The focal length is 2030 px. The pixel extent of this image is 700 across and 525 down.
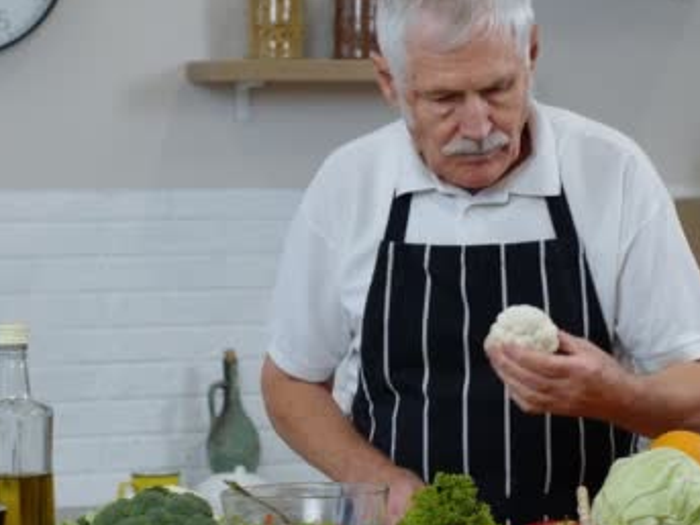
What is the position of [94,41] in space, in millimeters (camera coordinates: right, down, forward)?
(-593, -512, 4733)

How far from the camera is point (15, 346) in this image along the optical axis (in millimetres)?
2357

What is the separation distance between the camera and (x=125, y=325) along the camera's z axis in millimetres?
4785

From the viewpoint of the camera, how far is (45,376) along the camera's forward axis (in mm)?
4734

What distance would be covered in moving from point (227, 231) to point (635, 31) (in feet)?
3.88

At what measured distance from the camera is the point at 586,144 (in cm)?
308

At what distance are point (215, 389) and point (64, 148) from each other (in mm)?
662

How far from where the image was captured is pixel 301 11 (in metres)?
4.73

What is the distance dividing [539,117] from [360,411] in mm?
541

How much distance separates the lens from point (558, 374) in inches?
103

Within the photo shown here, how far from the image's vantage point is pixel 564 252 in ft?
9.94

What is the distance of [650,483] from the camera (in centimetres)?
219

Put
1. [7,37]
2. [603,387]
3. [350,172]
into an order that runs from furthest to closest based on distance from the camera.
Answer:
1. [7,37]
2. [350,172]
3. [603,387]

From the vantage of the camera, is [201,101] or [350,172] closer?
[350,172]

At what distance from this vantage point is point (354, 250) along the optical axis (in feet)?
10.3

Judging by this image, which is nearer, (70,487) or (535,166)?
(535,166)

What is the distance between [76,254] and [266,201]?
0.47 metres

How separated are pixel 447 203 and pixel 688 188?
2.23 meters

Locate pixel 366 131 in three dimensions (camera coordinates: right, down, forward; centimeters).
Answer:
(4, -32, 493)

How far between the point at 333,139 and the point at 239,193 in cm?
27

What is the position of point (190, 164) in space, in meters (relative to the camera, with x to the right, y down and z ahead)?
(-0.38, -0.23, 4.82)

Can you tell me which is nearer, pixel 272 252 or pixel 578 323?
pixel 578 323

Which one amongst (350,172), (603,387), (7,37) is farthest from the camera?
(7,37)
